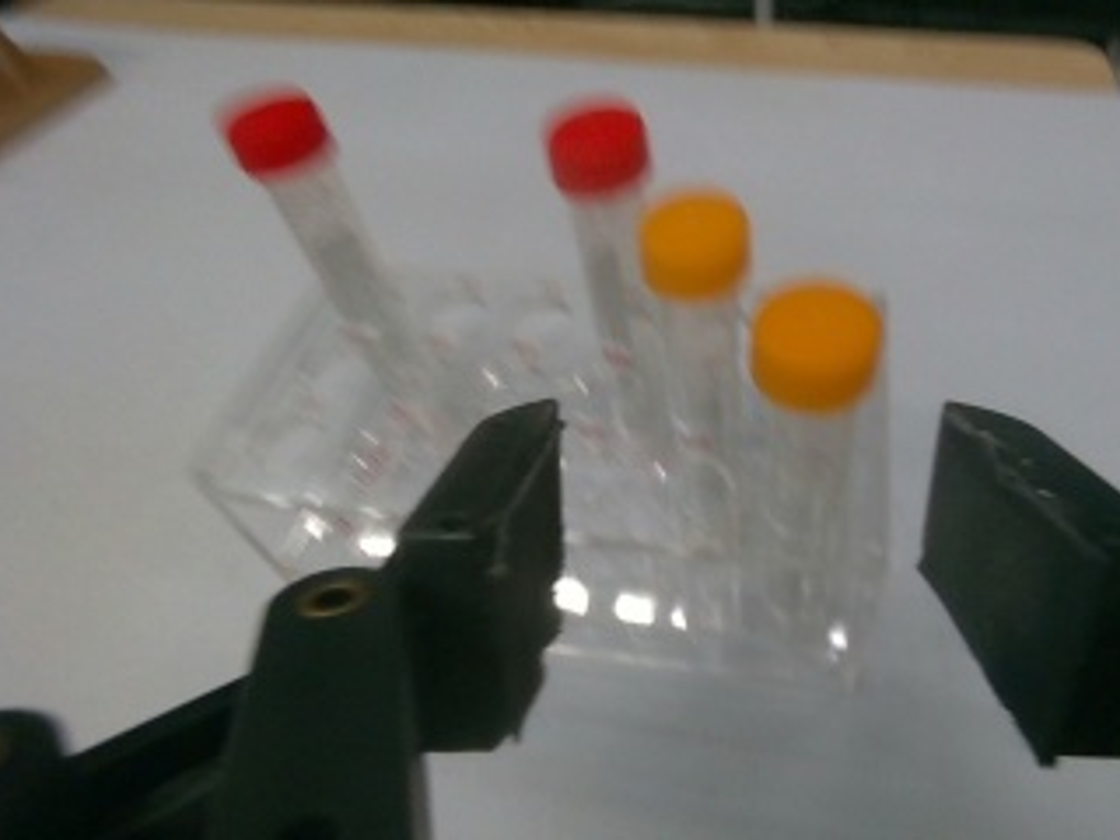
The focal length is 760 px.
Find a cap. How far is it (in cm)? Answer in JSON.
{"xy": [817, 323], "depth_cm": 12.3}
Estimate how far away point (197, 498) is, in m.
0.26
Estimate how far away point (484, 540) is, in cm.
6.9
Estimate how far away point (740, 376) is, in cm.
16.6
